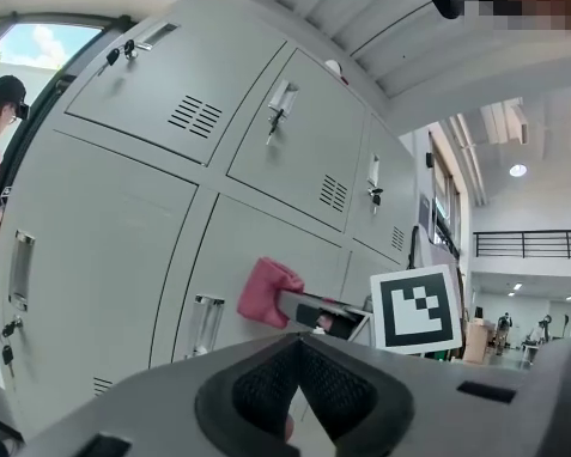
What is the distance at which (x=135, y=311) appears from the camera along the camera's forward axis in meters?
0.185

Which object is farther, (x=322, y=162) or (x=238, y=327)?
(x=322, y=162)

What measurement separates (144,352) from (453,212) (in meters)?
5.717

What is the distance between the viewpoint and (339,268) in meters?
0.362

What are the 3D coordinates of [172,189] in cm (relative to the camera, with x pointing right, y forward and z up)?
(-15.4, 22.7, 5.6)

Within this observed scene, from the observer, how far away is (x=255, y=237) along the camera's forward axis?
0.280m

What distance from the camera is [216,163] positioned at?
0.260m

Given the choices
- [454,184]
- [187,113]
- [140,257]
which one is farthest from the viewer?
[454,184]

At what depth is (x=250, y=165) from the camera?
28.7cm

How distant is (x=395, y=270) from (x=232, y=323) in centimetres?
47.6

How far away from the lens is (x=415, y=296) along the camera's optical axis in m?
0.109

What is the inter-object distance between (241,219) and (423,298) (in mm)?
245

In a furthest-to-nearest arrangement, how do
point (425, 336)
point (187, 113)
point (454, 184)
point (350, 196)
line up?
point (454, 184) → point (350, 196) → point (187, 113) → point (425, 336)

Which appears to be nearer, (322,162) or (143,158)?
(143,158)

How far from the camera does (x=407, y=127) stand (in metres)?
1.222

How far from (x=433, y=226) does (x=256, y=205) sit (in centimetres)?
333.2

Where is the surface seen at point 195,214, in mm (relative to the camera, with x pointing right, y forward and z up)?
(-125, 240, 21)

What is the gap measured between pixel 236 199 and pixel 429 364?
0.279 metres

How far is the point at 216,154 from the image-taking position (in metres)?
0.261

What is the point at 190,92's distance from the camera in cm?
24.4

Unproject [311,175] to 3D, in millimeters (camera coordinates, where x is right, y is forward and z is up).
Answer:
(51, 348, 105)

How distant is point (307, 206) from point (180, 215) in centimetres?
21.3

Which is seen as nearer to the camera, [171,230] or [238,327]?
[171,230]
